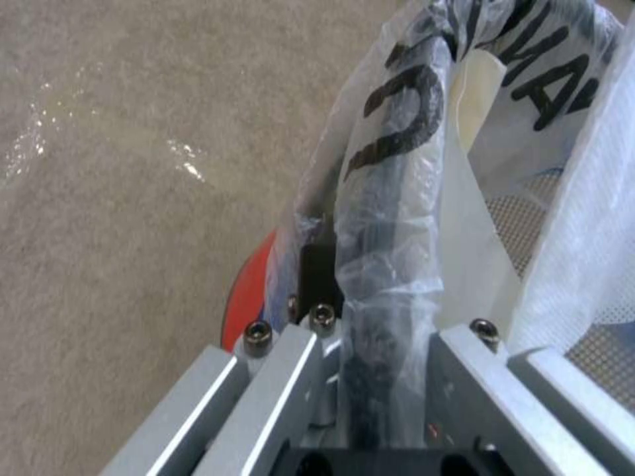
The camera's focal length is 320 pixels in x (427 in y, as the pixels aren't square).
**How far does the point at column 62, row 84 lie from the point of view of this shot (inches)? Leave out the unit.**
19.4

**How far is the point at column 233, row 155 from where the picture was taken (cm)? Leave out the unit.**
53.3

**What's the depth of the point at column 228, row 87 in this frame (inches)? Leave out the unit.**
23.0

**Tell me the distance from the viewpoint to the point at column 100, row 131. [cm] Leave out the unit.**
48.2

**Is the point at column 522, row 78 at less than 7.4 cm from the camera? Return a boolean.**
false

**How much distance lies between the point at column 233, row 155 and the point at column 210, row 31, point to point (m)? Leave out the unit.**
0.226

